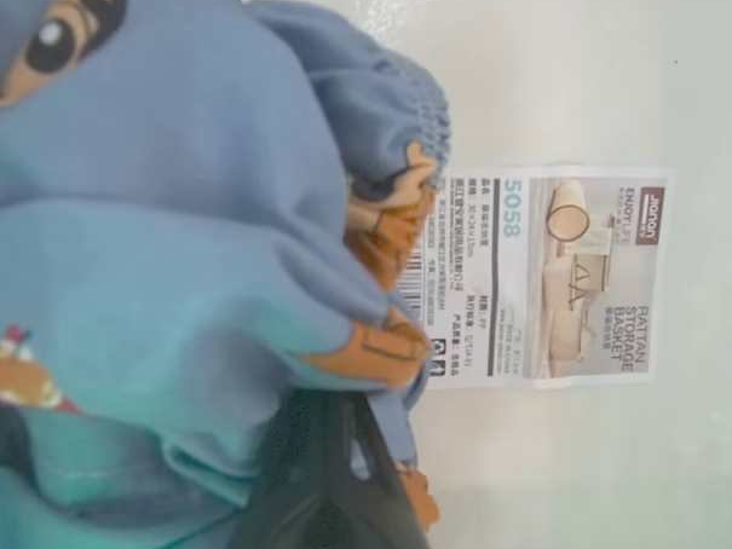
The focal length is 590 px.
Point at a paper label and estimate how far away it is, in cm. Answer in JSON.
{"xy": [528, 284], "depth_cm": 15.3}
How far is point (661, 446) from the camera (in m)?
0.163
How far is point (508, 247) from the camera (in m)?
0.151
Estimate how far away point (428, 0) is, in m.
0.139
